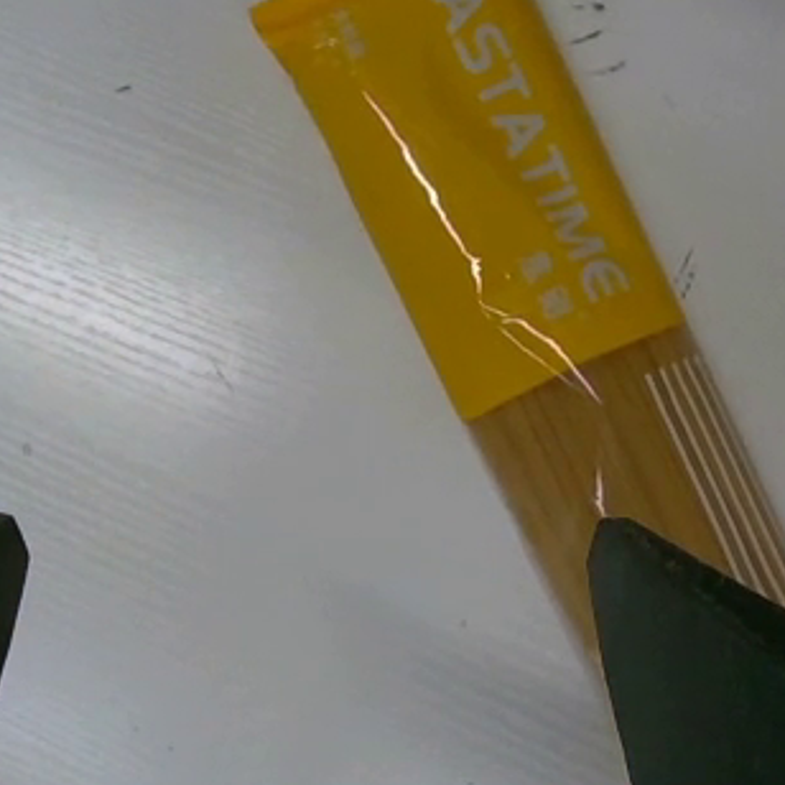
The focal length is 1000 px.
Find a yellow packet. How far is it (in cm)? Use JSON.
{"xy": [424, 59], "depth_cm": 31.9}
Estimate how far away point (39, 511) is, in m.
0.342
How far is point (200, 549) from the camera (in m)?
0.339
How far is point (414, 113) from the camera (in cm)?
31.9
